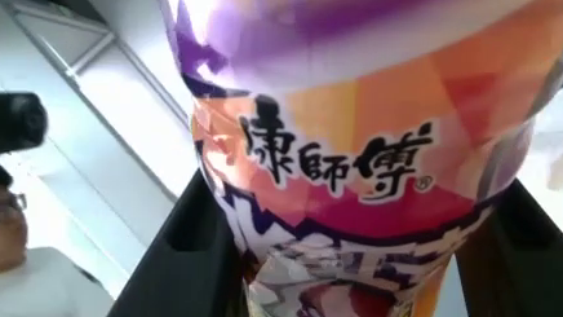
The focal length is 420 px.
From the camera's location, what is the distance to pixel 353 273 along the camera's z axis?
3.09 inches

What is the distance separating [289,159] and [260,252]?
0.026 metres

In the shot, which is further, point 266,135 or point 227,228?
point 227,228

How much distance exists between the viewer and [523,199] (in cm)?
8.8

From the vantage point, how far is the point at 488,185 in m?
0.068

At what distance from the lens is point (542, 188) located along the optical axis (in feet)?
1.524

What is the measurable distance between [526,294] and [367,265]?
0.027m

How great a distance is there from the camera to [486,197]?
0.070 m

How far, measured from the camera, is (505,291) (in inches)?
2.95

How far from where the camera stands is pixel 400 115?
0.056 m

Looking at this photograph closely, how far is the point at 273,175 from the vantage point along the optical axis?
0.066m

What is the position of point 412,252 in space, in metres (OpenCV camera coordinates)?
(0.023, 0.017, 0.075)

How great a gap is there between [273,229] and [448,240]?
0.032 meters

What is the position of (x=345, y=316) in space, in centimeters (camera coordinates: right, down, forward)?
(1.3, 3.3, 8.8)

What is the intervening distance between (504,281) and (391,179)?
0.034 metres

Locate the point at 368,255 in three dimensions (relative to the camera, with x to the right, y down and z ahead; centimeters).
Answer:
(1.5, 1.7, 7.4)

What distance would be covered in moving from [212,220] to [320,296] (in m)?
0.028

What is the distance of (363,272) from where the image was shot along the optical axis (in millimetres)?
78

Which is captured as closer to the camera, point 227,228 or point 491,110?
point 491,110

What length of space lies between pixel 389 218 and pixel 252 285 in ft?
0.125
